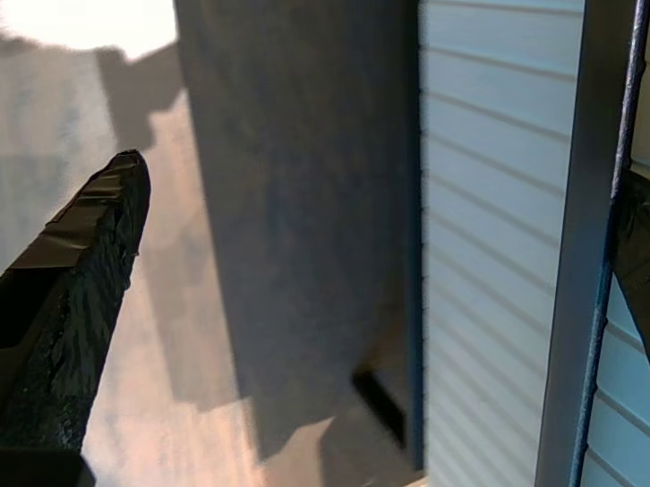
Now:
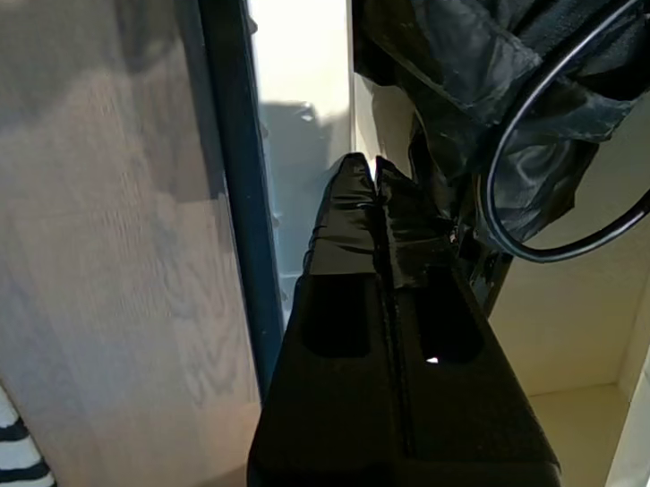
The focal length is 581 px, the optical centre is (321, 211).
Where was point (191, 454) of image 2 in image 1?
out of view
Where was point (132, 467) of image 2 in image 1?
out of view
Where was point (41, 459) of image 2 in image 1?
out of view
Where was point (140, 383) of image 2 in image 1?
out of view
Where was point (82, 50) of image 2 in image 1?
[3, 245]
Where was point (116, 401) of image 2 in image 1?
out of view
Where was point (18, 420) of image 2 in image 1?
out of view
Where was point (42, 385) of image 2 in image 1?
out of view
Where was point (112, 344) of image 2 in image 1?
out of view
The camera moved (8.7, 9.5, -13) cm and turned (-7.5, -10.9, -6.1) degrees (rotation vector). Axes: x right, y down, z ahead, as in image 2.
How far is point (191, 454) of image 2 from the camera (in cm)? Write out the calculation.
Match in image 1: out of view, so can't triangulate
Depth ≈ 77.3 cm
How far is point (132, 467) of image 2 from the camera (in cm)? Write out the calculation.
Match in image 1: out of view, so can't triangulate
Depth ≈ 76.1 cm
